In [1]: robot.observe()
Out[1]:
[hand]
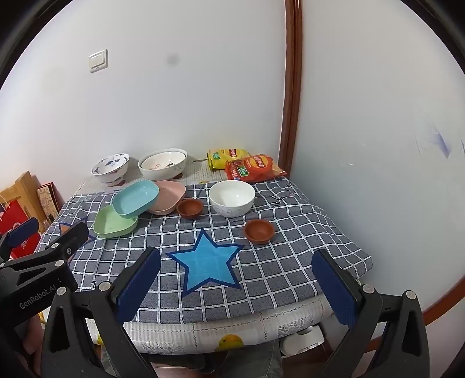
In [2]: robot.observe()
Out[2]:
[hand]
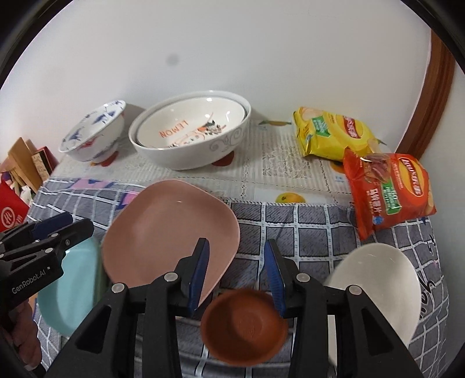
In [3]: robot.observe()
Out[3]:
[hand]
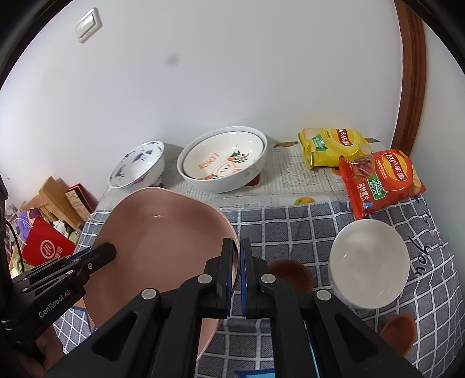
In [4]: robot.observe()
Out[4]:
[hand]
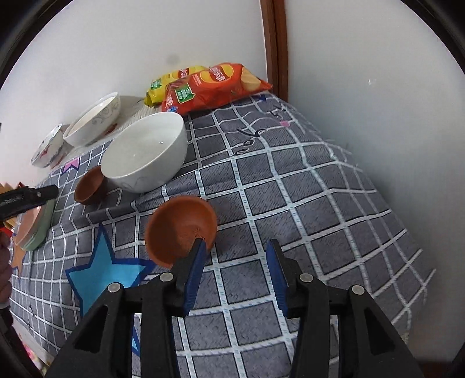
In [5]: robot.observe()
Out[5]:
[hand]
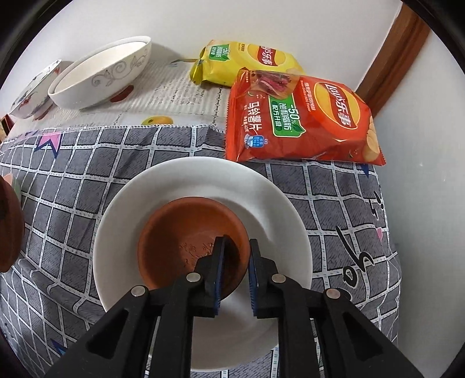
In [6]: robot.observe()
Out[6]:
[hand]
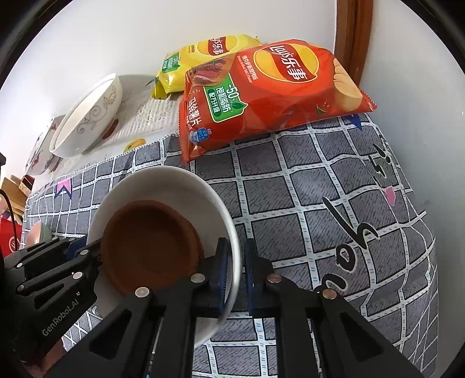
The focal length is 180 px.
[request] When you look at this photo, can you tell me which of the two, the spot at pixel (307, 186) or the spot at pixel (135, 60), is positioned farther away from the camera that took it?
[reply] My answer is the spot at pixel (135, 60).
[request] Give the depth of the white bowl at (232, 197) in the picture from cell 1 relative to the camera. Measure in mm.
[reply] Somewhere near 511mm.
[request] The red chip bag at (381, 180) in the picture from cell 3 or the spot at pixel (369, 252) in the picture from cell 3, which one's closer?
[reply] I'd say the spot at pixel (369, 252) in the picture from cell 3.
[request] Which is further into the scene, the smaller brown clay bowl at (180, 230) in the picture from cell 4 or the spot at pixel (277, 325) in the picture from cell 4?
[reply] The smaller brown clay bowl at (180, 230) in the picture from cell 4 sits farther back.
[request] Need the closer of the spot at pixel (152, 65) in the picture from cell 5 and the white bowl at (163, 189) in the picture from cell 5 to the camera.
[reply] Looks like the white bowl at (163, 189) in the picture from cell 5.
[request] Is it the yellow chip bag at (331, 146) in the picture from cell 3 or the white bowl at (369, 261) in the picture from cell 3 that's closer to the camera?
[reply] The white bowl is closer to the camera.
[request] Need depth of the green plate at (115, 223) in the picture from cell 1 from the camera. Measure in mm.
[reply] That's 428mm.
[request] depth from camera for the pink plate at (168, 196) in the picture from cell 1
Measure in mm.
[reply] About 536mm from the camera.
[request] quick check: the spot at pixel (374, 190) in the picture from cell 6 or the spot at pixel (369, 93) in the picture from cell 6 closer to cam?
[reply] The spot at pixel (374, 190) in the picture from cell 6 is closest.
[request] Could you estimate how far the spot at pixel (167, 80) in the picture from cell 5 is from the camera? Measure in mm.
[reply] The camera is 226mm from the spot at pixel (167, 80) in the picture from cell 5.
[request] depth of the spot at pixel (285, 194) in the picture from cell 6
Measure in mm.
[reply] Close to 146mm.
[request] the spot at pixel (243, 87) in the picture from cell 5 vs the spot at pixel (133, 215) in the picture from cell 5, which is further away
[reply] The spot at pixel (243, 87) in the picture from cell 5 sits farther back.
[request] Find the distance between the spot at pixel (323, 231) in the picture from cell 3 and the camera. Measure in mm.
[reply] About 264mm from the camera.
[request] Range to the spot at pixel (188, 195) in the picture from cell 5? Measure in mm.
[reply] 113mm from the camera.
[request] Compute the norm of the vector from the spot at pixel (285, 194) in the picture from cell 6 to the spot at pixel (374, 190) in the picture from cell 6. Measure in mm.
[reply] Estimated: 82mm.
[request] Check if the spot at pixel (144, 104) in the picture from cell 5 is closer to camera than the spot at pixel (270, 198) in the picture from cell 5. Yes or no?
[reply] No
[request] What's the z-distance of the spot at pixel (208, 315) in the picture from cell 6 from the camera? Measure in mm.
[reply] About 63mm.
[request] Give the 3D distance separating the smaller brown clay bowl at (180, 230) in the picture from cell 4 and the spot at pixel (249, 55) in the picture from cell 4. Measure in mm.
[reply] That's roughly 529mm.
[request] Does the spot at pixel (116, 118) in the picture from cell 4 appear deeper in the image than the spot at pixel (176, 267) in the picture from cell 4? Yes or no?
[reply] Yes
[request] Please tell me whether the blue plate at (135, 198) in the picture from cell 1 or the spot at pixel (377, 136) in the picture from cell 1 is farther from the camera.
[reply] The blue plate at (135, 198) in the picture from cell 1 is the farther one.
